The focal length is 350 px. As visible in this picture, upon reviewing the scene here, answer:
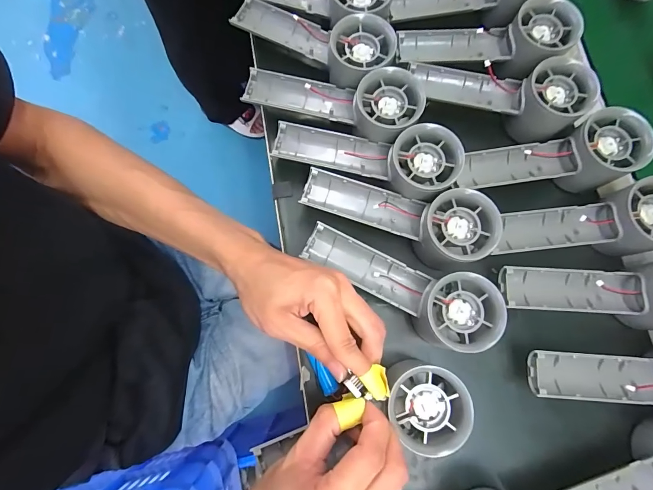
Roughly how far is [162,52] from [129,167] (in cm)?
105.2

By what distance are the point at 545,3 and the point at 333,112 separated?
0.213 meters

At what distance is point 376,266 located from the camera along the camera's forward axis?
11.49 inches

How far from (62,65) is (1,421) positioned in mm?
1300

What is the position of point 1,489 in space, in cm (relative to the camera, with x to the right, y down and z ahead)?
(-21.6, 16.3, 23.0)

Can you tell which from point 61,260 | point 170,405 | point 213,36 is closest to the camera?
point 61,260

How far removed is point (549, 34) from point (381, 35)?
0.153 m

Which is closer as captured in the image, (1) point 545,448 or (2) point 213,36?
(1) point 545,448

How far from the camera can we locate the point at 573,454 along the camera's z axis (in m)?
0.286

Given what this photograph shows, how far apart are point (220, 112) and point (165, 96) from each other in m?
0.298

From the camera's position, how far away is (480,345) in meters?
0.249

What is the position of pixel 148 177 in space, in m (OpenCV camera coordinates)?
(-0.156, -0.059, 0.303)

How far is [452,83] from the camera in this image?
0.328 meters

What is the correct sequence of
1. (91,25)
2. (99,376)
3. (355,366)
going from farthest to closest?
(91,25)
(99,376)
(355,366)

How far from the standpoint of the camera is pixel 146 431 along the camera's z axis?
1.262 feet

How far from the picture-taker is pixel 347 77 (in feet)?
1.008

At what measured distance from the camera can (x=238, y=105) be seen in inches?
37.34

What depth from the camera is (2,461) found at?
0.767 ft

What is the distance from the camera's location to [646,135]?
27.6 cm

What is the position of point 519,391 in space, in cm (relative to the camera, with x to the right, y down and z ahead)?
(16.7, 12.7, 30.0)

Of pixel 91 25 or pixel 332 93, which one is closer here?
pixel 332 93

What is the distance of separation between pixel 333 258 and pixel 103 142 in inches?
9.20

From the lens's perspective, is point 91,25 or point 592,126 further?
point 91,25
